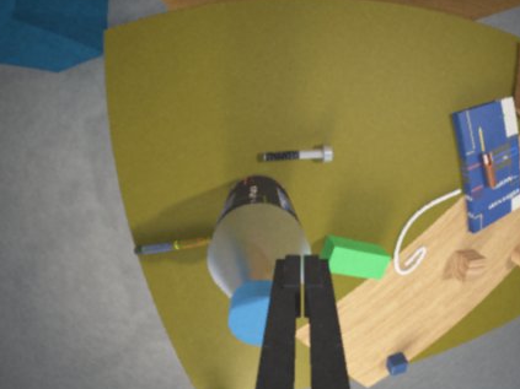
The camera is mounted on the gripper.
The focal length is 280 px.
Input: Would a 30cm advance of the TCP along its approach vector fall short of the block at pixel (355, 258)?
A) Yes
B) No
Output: B
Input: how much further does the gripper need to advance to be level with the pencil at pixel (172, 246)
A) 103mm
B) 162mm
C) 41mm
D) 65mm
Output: B
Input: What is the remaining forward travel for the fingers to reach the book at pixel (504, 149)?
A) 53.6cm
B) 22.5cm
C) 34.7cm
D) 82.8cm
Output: B
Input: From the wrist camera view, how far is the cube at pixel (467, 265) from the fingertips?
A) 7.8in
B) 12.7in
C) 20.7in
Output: B
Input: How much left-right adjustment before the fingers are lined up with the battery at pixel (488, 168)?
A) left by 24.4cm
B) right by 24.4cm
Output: B
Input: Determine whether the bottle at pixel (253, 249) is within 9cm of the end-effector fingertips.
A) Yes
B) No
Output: A
